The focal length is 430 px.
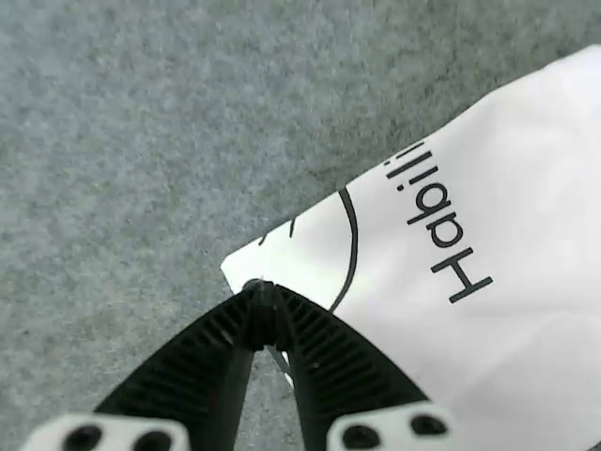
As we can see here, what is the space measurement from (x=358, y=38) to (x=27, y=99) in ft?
0.493

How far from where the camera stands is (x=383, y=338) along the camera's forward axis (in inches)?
6.91

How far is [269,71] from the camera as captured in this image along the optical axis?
0.632ft

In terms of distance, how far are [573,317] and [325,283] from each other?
0.335 feet

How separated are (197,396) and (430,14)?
188 mm

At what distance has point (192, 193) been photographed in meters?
0.189

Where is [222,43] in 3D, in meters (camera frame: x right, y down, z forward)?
(-0.031, -0.080, 0.193)

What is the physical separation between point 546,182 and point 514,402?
0.091 metres

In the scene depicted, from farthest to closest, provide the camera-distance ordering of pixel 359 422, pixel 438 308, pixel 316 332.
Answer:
1. pixel 438 308
2. pixel 316 332
3. pixel 359 422

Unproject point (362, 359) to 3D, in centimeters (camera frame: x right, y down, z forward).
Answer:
(1.6, 3.0, 9.3)

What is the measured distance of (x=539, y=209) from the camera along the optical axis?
174mm

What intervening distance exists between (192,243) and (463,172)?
0.118 m

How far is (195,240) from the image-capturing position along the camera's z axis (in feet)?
0.618

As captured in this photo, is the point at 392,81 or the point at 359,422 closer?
the point at 359,422

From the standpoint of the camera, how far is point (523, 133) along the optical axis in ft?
0.582

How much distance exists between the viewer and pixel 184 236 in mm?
188

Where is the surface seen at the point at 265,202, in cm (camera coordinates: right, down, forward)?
(-1.1, -0.9, 18.9)

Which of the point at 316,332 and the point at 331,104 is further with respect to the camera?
the point at 331,104

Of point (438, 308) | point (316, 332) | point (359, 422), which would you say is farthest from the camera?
point (438, 308)

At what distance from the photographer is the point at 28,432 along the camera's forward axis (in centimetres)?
18.4

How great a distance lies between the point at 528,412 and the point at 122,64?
0.229 metres

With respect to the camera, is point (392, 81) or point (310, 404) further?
point (392, 81)

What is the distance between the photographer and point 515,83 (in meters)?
0.182
